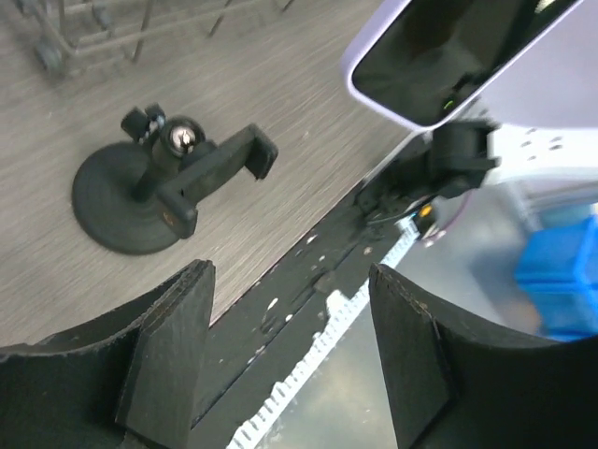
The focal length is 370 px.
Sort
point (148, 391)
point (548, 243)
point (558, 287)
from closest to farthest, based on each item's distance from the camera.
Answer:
point (148, 391), point (558, 287), point (548, 243)

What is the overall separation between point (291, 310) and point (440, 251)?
28.9 cm

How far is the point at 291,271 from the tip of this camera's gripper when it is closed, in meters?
0.29

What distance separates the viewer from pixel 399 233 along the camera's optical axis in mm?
543

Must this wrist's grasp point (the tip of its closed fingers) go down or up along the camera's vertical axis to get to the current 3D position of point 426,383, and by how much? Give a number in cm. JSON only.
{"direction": "down", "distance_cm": 1.9}

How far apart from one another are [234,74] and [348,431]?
454 mm

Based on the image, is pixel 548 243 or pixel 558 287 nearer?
pixel 558 287

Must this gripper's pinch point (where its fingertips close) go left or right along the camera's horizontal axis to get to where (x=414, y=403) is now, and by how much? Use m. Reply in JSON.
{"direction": "right", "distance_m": 0.033}

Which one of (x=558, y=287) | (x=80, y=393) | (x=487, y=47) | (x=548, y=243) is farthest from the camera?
(x=548, y=243)

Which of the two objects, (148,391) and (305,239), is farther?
(305,239)

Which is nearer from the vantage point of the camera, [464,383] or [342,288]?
[464,383]

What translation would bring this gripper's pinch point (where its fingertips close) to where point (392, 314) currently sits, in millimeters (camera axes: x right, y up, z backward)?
(32, -9, 35)

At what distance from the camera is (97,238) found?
328 millimetres

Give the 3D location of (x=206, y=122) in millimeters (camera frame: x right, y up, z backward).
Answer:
(-105, 117, -410)

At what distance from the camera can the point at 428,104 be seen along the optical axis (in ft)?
0.64

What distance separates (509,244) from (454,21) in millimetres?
641

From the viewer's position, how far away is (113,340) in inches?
2.84

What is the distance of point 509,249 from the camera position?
69.3 centimetres

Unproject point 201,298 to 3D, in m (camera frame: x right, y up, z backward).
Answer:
(-0.035, -0.025, -0.129)

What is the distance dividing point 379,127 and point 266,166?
0.38 meters

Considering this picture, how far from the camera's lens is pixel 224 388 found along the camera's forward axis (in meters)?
0.38

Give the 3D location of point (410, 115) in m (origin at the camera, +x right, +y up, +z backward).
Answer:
(0.060, 0.060, -0.197)

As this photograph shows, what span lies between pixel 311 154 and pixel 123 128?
0.922 feet

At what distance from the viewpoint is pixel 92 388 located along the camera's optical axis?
0.198 ft

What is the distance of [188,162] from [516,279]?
0.69 meters

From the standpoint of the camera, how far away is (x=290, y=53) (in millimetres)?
486

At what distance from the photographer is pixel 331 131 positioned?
1.654ft
